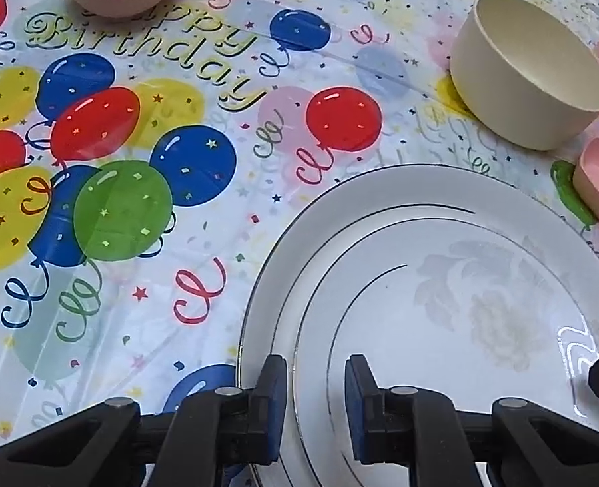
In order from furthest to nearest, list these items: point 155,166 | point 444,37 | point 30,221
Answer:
point 444,37 > point 155,166 > point 30,221

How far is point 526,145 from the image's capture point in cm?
28.7

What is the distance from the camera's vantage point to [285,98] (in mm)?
267

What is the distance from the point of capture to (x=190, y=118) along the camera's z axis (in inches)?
9.61

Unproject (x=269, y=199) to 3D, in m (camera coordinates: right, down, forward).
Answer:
(-0.014, -0.021, 0.233)

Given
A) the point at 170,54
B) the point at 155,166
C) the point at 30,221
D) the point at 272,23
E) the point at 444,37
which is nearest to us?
the point at 30,221

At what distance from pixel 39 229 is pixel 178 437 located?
0.152m

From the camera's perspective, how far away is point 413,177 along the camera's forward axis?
0.225 m

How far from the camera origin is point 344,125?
10.56 inches

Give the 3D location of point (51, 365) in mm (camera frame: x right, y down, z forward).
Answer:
(-96, 47, 172)

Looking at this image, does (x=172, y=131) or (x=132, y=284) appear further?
(x=172, y=131)

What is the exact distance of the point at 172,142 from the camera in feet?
0.769

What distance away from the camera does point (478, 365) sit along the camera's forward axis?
8.17 inches

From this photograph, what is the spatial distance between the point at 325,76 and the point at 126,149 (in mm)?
125

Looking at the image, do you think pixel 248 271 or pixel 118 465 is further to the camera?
pixel 248 271

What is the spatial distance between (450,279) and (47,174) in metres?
0.192

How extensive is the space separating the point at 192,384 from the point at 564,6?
0.529 meters

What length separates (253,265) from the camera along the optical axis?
215 millimetres

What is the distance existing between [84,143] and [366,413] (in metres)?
0.186

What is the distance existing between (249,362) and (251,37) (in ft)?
0.663

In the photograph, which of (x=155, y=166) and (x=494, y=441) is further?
(x=155, y=166)

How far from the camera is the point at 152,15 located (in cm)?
27.4

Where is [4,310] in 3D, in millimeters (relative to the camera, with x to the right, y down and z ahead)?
(-120, 27, 176)
